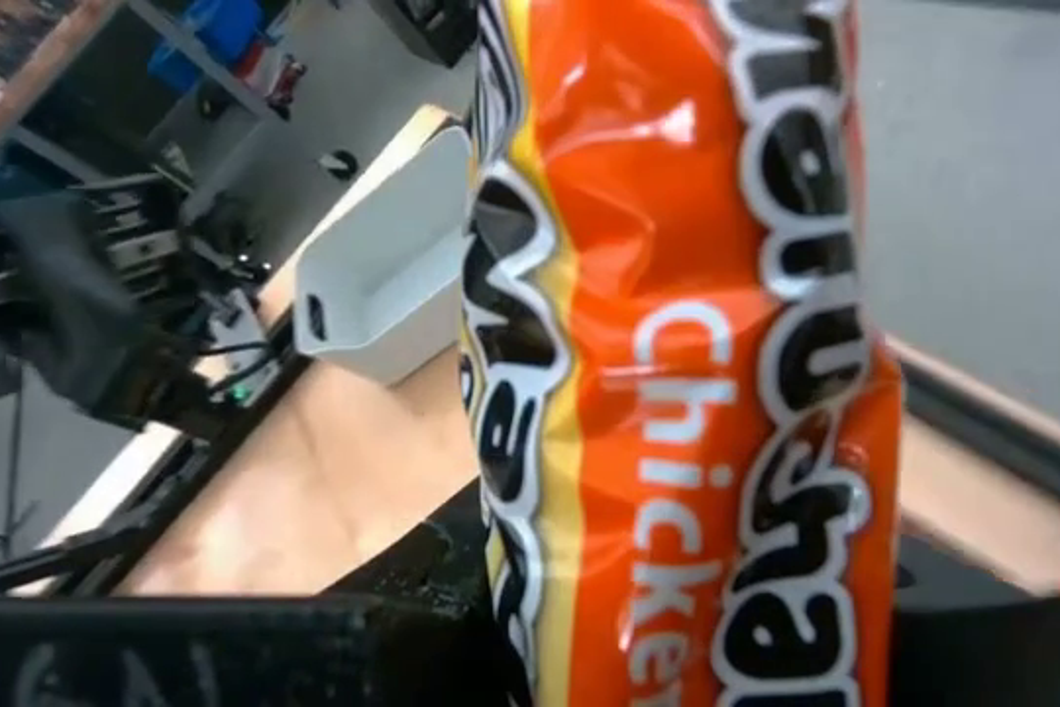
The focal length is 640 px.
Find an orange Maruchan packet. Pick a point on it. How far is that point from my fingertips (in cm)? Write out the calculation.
Where the fingertips would meet: pixel (618, 467), depth ≈ 10.9 cm
Orange Maruchan packet: pixel (684, 381), depth ≈ 5.4 cm
Ahead = object depth − fingertip depth = 5.4 − 10.9 = -5.5 cm
Right of the fingertips ≈ 0.0 cm
Down from the fingertips ≈ -1.7 cm
Distance = √(ahead² + right² + down²) = √((-5.5)² + 0.0² + (-1.7)²) = 5.8 cm
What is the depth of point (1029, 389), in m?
1.04
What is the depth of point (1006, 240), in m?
1.17
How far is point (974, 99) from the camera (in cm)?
133.2
